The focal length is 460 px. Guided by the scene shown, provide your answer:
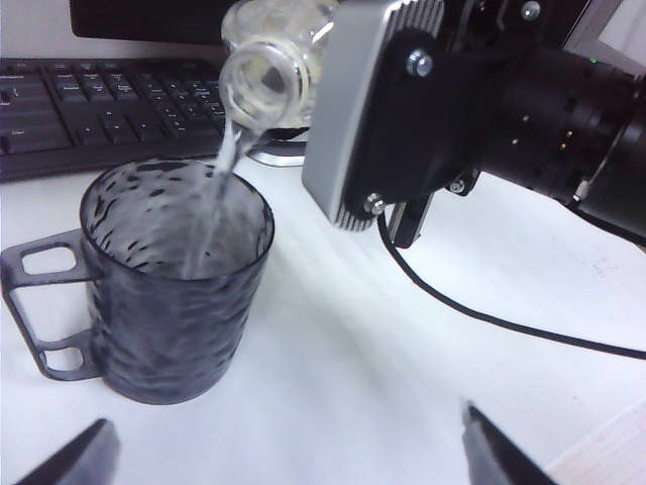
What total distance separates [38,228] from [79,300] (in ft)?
0.197

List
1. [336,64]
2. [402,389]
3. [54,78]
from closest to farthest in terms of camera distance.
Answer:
[336,64], [402,389], [54,78]

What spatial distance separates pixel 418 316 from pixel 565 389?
109mm

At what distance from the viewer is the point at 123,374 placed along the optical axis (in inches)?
7.99

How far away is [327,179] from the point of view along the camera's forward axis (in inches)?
5.75

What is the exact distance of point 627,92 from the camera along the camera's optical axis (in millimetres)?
153

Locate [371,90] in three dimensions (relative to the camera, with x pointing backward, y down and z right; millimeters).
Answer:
(-127, -42, 11)

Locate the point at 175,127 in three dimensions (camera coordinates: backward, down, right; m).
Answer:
(-0.351, -0.089, -0.119)

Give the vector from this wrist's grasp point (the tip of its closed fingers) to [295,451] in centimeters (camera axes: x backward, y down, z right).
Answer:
(-13.3, 6.5, -0.9)

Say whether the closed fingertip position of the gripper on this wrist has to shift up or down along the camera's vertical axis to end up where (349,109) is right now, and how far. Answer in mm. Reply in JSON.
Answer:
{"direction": "up", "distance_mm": 76}

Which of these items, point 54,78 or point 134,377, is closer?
point 134,377

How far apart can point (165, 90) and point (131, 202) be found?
0.803 feet

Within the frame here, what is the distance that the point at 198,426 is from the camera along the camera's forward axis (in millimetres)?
223

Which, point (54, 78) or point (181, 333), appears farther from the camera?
point (54, 78)

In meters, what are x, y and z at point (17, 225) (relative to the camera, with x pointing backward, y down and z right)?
(-0.273, -0.011, -0.186)

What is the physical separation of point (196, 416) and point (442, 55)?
19.4 centimetres

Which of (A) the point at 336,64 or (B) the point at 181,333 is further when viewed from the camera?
(B) the point at 181,333

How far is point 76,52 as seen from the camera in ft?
1.259

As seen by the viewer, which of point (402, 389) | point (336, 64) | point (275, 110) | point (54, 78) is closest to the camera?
point (336, 64)

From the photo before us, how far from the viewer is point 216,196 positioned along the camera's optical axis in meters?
0.184

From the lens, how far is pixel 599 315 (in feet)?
1.246

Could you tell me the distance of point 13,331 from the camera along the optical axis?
22.9 cm

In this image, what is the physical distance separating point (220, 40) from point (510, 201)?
31.3cm

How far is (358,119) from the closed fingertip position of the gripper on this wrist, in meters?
0.084

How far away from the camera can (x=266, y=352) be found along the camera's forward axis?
0.862 feet

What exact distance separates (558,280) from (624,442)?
14.2cm

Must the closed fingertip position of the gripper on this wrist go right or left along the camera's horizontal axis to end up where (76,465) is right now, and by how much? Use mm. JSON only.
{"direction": "left", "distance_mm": 35}
